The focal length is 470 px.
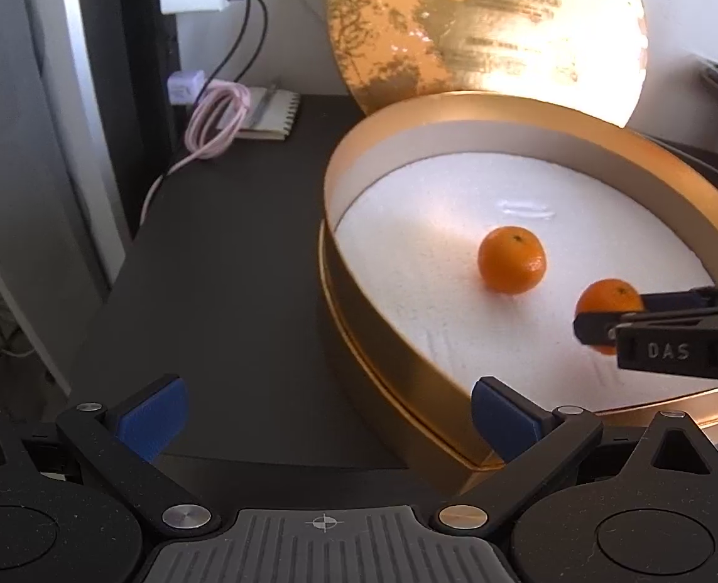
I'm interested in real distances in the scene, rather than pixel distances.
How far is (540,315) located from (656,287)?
0.133 meters

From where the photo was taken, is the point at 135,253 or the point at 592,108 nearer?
the point at 135,253

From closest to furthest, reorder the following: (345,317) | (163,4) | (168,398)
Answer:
(168,398)
(345,317)
(163,4)

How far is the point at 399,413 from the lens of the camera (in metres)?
0.236

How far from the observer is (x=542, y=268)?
1.031ft

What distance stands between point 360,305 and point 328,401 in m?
0.087

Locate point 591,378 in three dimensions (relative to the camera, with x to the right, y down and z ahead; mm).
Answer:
(158, 59, 288)

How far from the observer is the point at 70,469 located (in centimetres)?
8.2

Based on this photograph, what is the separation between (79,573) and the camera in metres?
0.044

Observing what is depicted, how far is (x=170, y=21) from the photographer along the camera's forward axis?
0.426 metres

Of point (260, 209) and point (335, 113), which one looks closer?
point (260, 209)

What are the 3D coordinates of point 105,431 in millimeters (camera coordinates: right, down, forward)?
(-51, 29, 82)

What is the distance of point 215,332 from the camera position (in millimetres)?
317

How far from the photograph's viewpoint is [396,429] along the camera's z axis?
0.812 ft

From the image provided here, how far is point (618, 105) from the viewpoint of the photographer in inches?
18.10

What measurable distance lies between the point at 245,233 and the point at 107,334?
0.143 metres

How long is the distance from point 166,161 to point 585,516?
0.553 m

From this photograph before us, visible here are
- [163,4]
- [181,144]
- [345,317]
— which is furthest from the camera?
[181,144]

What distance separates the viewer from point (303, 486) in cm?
26.1

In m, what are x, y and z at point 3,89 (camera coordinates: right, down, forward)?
(-0.342, -0.196, 0.327)

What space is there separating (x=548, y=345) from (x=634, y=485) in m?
0.252

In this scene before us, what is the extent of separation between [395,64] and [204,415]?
0.369 meters

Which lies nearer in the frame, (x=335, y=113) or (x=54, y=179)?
(x=54, y=179)
